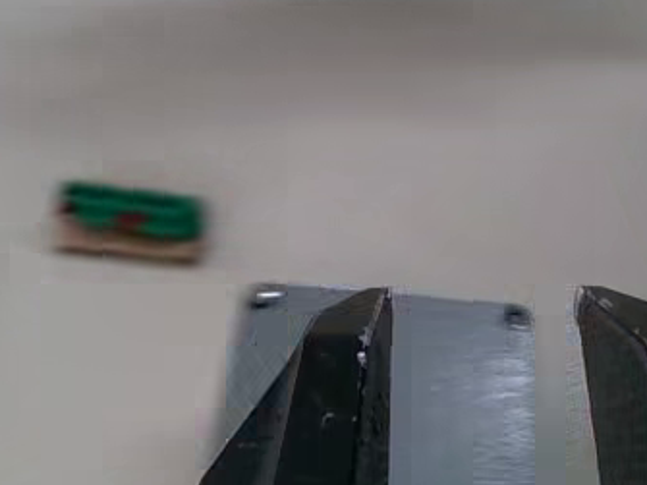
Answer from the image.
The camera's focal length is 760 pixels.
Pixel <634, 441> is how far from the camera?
Around 7 cm.

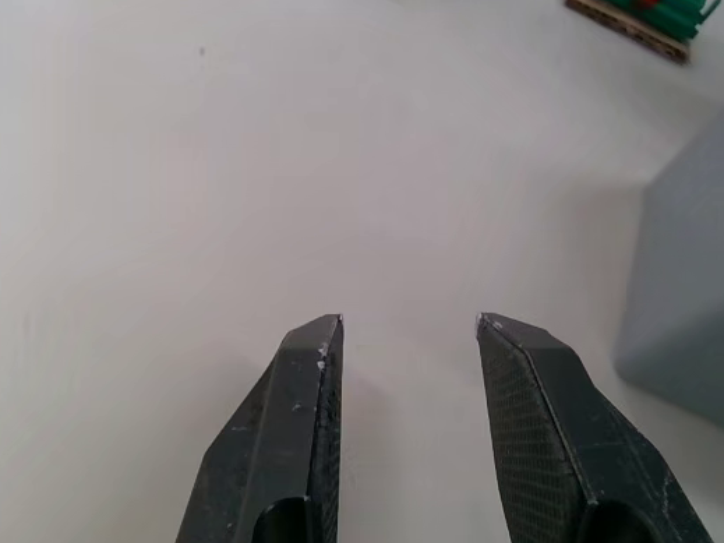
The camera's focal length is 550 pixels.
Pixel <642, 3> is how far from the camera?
Around 20 cm.

